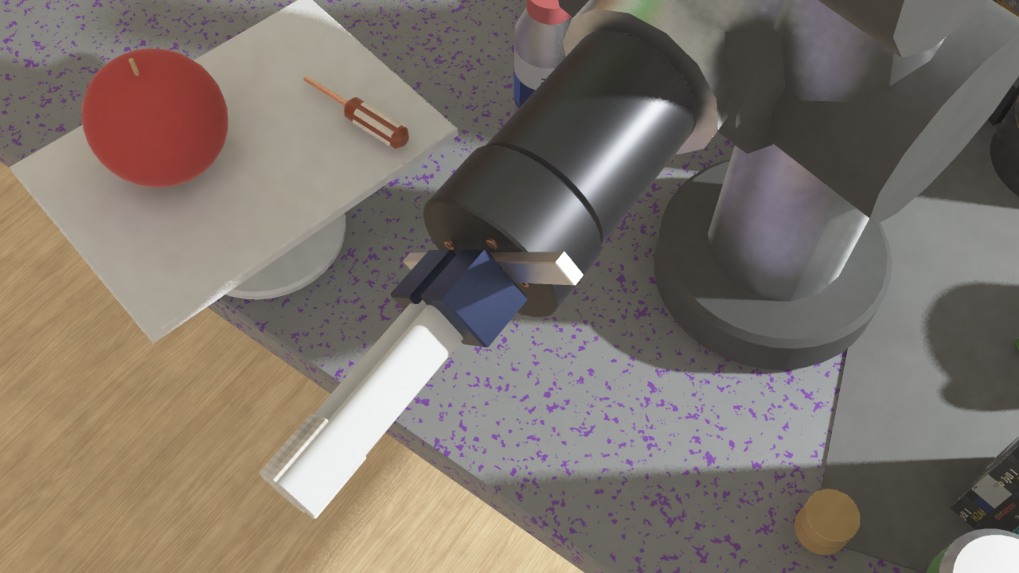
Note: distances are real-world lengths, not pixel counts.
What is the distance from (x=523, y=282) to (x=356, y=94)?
264 millimetres

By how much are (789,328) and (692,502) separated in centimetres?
11.4

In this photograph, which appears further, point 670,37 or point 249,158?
point 249,158

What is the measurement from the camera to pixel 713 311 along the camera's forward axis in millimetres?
592

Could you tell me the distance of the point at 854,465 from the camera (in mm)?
581

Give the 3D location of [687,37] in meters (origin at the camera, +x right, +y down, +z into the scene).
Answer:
(0.073, -0.102, 0.420)

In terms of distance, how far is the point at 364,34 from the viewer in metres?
0.76

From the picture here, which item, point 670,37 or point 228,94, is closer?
point 670,37

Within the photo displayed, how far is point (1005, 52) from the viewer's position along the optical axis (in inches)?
16.91

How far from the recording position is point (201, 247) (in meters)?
0.55

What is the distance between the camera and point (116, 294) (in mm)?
537

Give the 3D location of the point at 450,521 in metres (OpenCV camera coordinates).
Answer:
(-0.084, 0.338, 1.474)

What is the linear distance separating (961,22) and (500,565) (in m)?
1.20

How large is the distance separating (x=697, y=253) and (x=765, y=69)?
0.20 meters

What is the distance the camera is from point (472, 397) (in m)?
0.60

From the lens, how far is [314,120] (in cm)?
59.9

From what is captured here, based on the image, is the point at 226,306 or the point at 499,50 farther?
the point at 499,50

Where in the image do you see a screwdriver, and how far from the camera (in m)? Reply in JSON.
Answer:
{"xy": [368, 118], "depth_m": 0.582}
